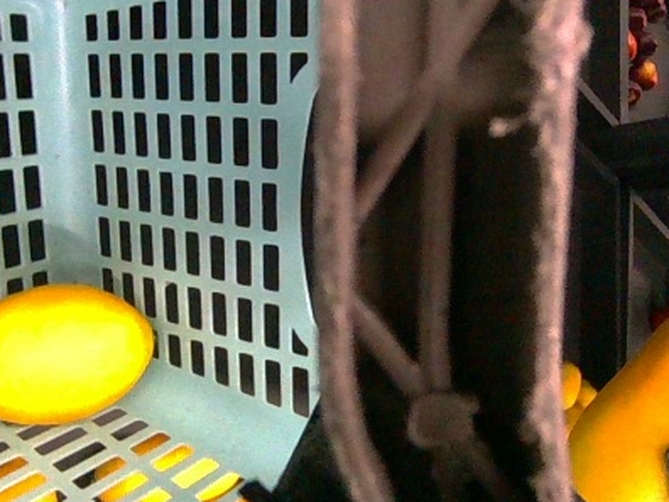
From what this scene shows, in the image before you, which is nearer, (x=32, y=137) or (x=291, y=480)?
(x=291, y=480)

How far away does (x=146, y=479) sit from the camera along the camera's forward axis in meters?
0.289

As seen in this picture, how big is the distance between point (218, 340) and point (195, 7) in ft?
0.488

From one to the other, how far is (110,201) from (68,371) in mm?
84

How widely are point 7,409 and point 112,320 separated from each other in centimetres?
5.8

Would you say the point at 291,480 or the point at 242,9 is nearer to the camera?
the point at 291,480

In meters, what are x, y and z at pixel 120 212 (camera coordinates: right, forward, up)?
(-0.105, 0.331, 0.019)

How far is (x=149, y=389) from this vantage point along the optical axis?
1.106 ft

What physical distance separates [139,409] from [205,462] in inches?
1.99

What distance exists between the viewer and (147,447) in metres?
0.306

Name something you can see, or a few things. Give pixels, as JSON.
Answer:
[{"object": "basket handle", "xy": [445, 181]}]

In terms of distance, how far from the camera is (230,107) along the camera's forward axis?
0.908 feet

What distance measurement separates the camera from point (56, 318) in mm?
303

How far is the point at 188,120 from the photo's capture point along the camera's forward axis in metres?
0.293

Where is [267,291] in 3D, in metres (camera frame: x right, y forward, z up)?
(-0.029, 0.292, -0.017)

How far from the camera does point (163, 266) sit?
0.325 m

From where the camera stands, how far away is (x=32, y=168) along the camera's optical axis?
329 millimetres
